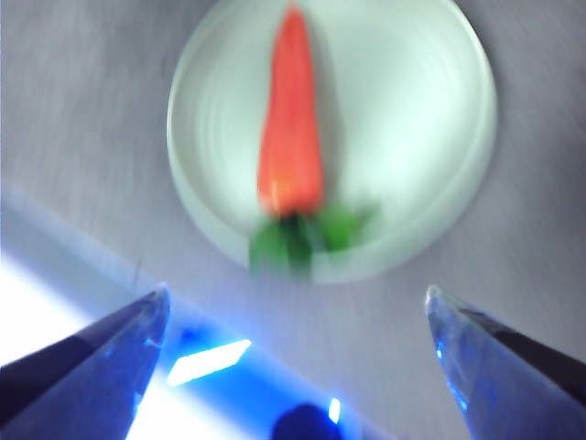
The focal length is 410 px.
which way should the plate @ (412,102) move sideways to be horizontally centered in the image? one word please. left
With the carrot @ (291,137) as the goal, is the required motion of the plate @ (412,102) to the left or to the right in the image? left
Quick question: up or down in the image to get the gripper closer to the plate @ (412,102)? up
